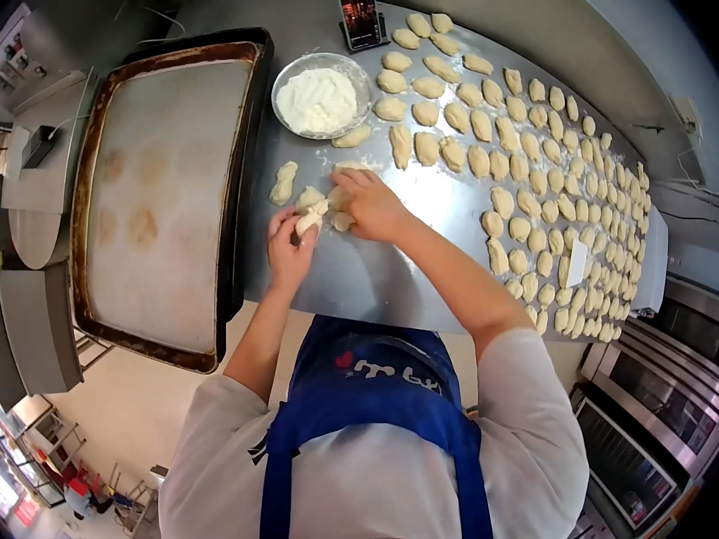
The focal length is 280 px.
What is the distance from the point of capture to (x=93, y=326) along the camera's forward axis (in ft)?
1.297

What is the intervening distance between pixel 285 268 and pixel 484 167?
18.11 inches

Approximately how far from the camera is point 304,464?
0.194 metres

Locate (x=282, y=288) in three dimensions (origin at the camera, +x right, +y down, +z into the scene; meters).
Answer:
(-0.121, 0.030, 0.422)

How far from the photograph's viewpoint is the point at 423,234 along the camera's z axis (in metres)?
0.410

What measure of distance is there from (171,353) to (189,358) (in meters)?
0.049

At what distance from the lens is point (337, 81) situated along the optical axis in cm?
46.3

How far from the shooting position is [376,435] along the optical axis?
22.3 centimetres

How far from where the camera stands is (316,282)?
1.897 feet

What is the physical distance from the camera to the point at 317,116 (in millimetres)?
476

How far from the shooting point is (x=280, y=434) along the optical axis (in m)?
0.229

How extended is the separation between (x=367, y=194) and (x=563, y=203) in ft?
1.788

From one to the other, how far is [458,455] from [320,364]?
0.364 meters

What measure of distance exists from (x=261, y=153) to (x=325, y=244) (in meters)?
0.241

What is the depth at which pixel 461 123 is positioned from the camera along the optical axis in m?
0.495

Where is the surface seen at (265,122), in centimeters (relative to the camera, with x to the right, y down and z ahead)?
(-19.6, -31.7, 50.5)

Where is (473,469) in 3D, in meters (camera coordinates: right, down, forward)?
(0.104, 0.173, 0.177)
